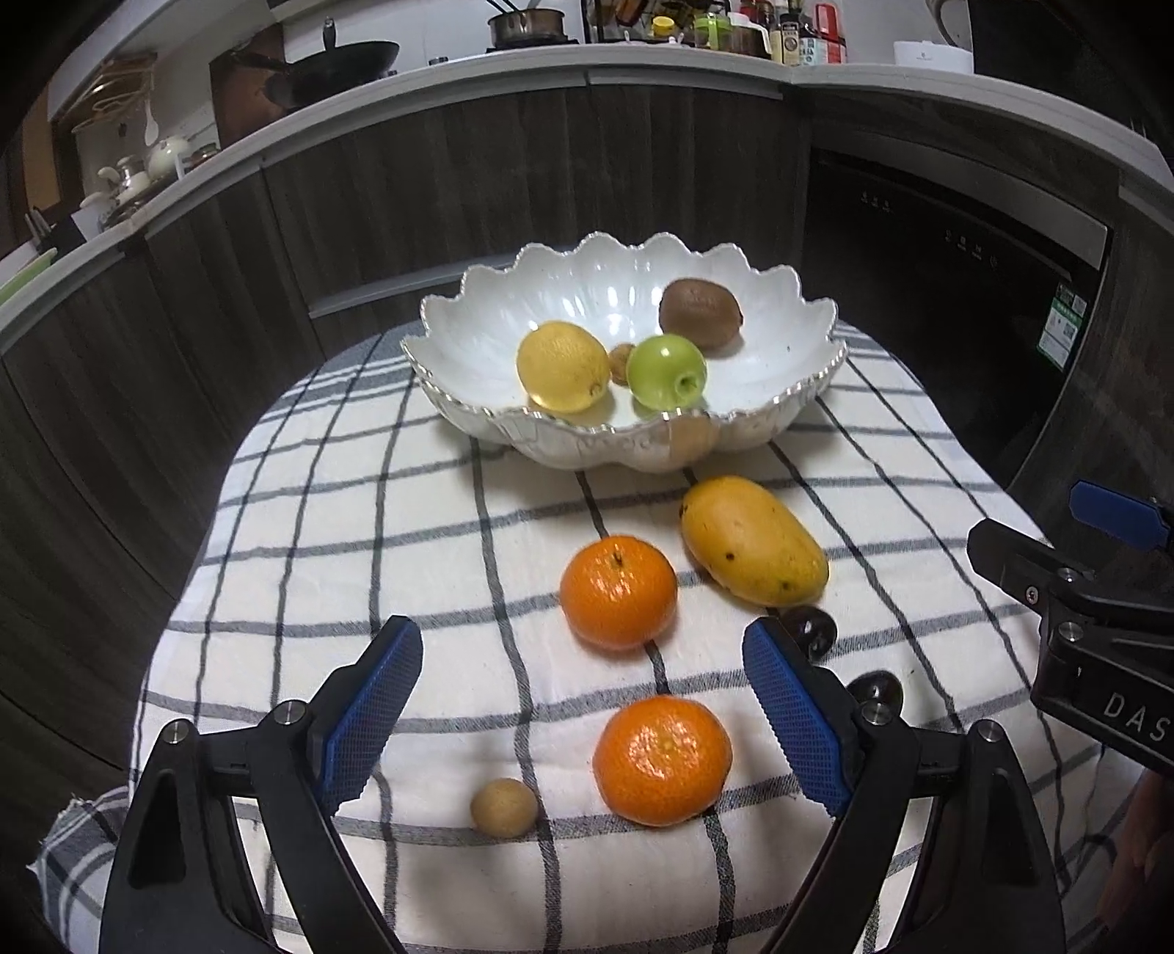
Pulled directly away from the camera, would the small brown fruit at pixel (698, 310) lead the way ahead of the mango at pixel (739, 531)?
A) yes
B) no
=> A
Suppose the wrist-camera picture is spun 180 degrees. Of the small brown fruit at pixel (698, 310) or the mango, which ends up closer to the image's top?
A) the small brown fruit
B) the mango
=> B
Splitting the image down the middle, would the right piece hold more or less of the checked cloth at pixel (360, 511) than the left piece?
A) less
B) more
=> A
